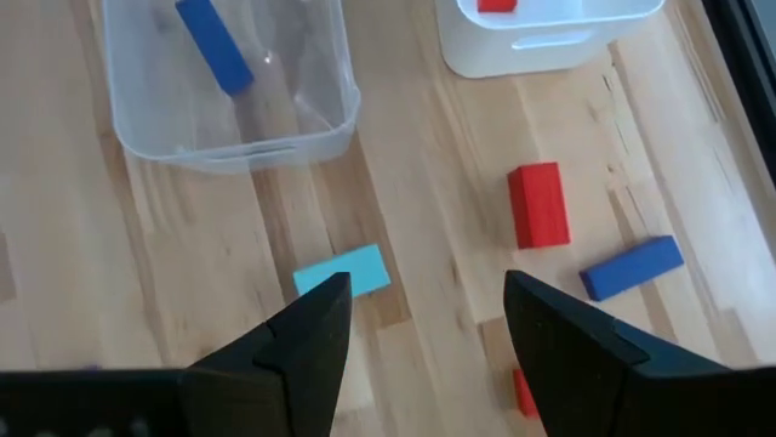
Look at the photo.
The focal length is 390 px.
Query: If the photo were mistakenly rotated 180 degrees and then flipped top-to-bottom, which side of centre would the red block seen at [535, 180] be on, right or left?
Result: left
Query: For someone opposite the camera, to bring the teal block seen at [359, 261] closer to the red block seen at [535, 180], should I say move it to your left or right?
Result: left
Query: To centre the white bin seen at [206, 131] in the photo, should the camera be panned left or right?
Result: left
